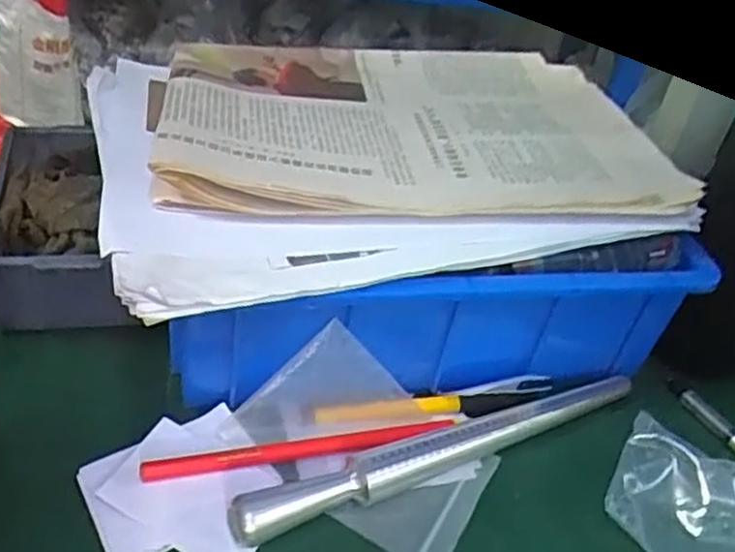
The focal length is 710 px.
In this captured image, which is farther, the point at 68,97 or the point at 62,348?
the point at 68,97

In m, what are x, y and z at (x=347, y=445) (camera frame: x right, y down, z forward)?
(-0.010, 0.085, 0.355)

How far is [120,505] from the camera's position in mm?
310

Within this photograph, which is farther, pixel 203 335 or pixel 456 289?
pixel 203 335

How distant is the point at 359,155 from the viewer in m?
0.379

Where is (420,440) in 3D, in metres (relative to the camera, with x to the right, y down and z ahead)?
(0.025, 0.079, 0.342)

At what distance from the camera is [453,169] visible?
38.5cm

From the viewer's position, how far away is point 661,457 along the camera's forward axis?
36.5 cm

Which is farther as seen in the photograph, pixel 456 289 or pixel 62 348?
pixel 62 348

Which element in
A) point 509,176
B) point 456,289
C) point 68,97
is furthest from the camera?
point 68,97

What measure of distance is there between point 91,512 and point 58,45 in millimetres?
2092

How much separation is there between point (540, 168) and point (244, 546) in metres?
0.242

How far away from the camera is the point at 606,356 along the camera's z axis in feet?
1.330

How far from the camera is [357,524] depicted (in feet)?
1.090

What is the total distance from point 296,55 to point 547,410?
31.3 centimetres

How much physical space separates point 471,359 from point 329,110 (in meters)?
0.174

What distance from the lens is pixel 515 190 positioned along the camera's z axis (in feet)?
1.214

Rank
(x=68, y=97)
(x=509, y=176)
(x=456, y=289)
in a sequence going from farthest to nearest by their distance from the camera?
(x=68, y=97) → (x=509, y=176) → (x=456, y=289)

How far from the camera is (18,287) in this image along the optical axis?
0.366 meters

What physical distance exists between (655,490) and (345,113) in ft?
0.885

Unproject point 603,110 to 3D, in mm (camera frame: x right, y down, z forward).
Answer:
(144, -101, 443)

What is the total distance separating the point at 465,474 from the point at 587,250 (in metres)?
0.128

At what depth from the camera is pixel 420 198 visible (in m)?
0.364
